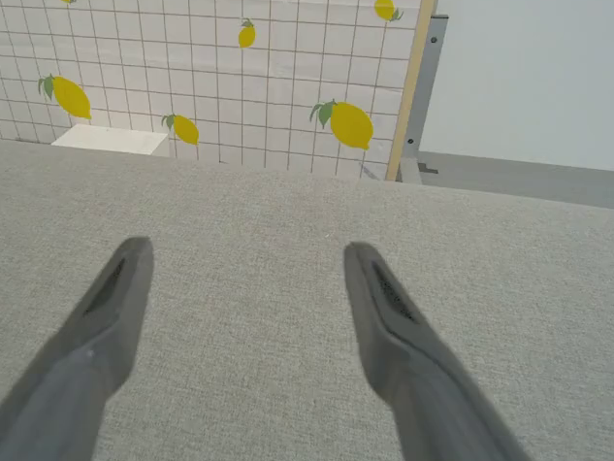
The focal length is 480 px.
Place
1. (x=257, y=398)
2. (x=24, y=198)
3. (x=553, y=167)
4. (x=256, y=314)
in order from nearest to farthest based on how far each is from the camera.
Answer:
(x=257, y=398), (x=256, y=314), (x=24, y=198), (x=553, y=167)

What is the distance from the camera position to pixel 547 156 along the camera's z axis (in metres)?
1.096

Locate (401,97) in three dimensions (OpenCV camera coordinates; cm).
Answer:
(16.5, -23.6, 87.2)

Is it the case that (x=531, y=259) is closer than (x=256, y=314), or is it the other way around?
(x=256, y=314)

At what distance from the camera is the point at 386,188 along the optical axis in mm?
435

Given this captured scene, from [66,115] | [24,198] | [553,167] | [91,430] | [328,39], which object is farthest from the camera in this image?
[553,167]

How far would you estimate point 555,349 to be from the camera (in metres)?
0.296

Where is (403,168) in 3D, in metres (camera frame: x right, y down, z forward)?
(0.204, -0.135, 1.070)

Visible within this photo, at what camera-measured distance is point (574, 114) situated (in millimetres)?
1035

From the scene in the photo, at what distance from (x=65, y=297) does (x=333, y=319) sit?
0.530ft

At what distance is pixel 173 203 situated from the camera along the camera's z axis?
1.215 ft

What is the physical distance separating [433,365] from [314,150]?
889mm

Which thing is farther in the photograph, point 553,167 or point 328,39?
point 553,167

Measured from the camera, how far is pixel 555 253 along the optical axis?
1.238 feet

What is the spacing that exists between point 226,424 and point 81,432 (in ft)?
0.564

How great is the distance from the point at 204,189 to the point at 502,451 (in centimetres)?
35.6

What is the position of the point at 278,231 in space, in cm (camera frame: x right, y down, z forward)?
(-2.1, 0.1, 35.3)

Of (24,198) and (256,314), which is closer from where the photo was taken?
(256,314)

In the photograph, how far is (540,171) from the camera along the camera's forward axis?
3.664 feet

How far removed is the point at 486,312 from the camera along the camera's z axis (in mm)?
312

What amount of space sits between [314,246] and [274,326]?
8.4 cm

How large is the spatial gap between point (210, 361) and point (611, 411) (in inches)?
8.06

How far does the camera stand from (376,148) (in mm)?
934
